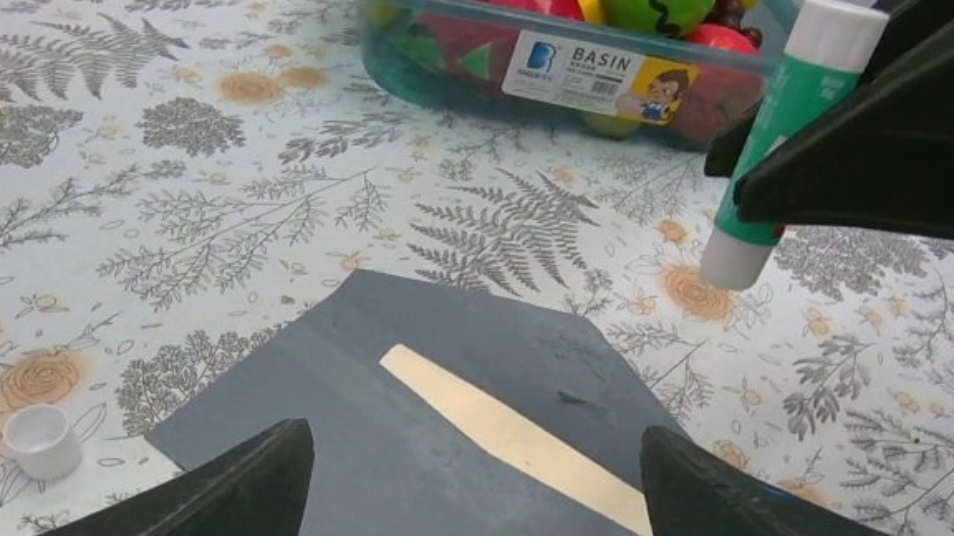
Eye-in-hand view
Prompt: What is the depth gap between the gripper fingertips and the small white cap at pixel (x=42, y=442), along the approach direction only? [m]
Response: 0.038 m

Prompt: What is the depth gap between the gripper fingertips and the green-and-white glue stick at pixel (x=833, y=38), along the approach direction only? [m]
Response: 0.071 m

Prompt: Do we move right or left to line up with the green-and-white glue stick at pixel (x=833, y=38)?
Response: Right

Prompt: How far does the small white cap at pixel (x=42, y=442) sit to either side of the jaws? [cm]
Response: Left by 15.2 cm

